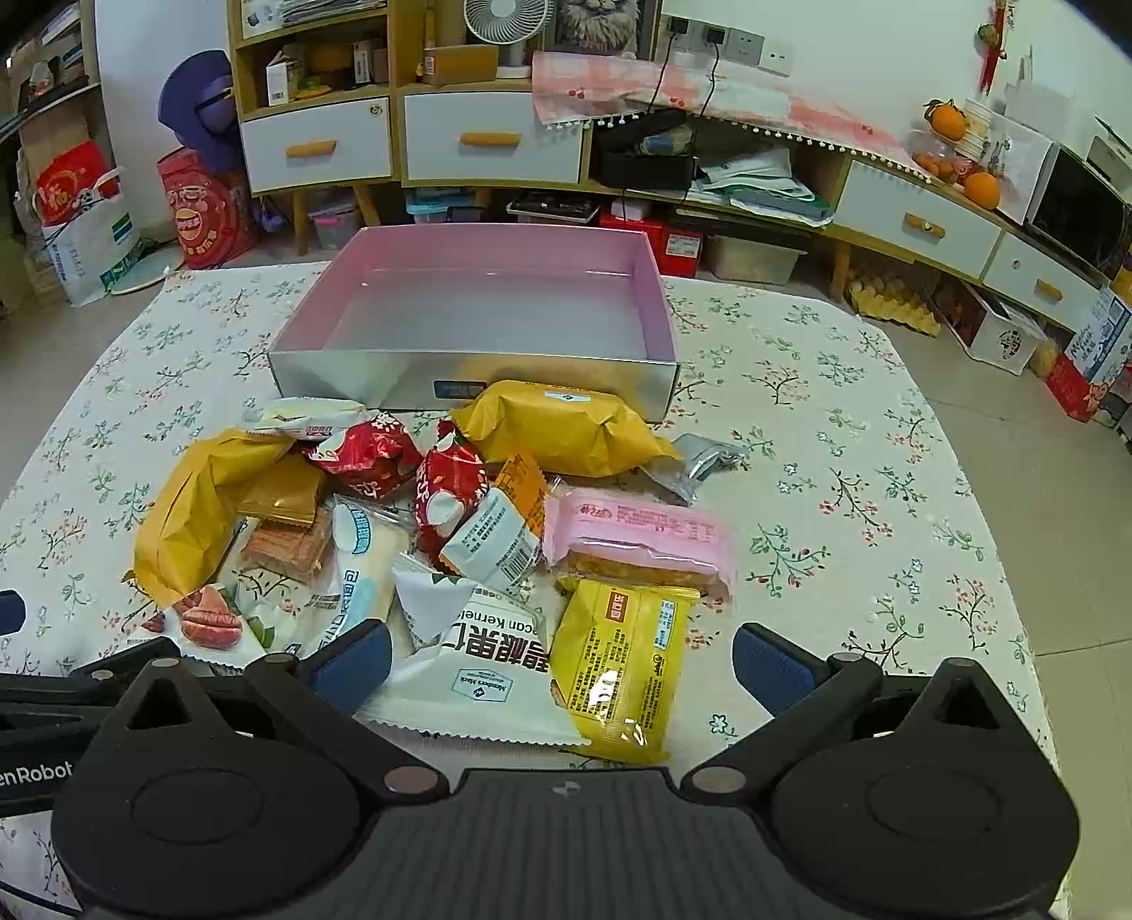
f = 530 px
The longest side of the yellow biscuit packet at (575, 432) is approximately 11.0 cm.
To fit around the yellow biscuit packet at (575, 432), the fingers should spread 4.3 cm.
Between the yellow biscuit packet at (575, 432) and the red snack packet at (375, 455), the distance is 9.7 cm.
